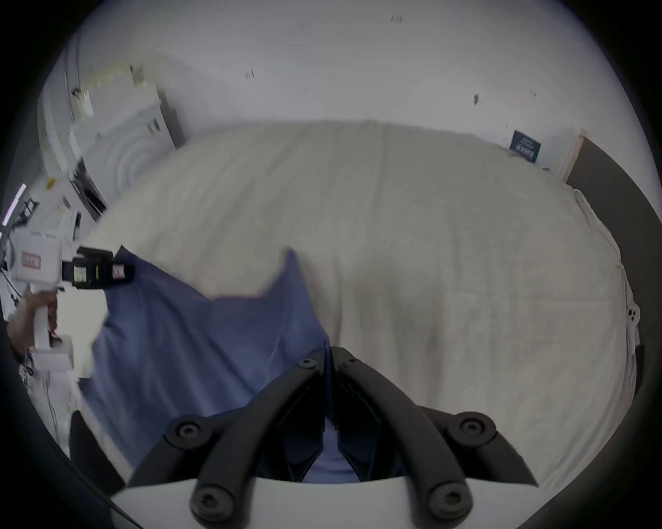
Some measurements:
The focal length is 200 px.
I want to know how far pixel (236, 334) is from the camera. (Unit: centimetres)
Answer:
about 16.5 cm
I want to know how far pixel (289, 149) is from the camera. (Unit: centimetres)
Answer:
about 43.1 cm
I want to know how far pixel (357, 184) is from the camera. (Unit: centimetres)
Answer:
about 30.5 cm
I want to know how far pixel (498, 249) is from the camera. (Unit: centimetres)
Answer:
about 21.2 cm
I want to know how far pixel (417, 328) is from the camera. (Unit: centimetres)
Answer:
about 16.9 cm
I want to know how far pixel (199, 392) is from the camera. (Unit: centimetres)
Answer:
about 13.5 cm
